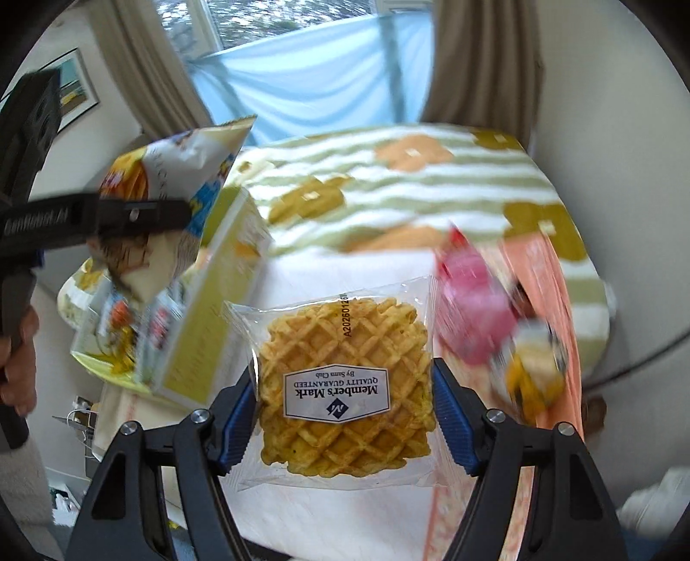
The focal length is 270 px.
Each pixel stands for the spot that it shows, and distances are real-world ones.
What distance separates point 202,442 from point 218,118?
1646 millimetres

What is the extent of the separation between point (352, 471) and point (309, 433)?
2.3 centimetres

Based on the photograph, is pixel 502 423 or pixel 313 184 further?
pixel 313 184

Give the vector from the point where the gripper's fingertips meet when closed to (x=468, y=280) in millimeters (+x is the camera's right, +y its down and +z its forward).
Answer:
(104, -48, 80)

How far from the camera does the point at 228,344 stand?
0.945 feet

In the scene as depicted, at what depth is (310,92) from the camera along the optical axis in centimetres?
105.9

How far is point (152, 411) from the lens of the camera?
11.09 inches

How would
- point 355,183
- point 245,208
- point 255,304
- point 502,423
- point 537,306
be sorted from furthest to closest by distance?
point 355,183 → point 255,304 → point 245,208 → point 537,306 → point 502,423

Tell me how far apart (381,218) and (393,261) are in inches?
13.06

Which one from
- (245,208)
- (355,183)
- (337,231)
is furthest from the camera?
(355,183)

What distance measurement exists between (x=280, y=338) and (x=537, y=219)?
0.711 m

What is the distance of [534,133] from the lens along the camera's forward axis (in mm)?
796

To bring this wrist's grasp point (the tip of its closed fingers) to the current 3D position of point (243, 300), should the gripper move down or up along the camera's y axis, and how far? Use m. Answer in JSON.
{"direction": "up", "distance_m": 0.027}

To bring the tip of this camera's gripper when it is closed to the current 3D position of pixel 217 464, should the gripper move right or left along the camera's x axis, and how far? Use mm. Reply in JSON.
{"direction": "left", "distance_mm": 40}

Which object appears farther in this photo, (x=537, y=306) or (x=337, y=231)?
(x=337, y=231)

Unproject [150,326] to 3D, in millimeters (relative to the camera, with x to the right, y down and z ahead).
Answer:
(-189, 31, 205)

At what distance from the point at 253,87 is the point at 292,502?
1.589 metres

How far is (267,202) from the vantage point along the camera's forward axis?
812mm

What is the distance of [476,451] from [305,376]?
6.6cm

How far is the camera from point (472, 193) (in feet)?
2.115

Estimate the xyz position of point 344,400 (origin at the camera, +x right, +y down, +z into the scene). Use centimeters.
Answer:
(-0.1, 3.9, 9.2)

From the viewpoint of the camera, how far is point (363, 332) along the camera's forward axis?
0.347 ft

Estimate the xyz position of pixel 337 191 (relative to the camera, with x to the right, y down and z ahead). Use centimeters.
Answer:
(-2.5, -30.6, 75.7)

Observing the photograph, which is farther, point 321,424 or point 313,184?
point 313,184

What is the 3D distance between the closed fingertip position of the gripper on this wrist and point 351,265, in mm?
232

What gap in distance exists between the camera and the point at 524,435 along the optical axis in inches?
2.54

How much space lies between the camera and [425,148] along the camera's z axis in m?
0.821
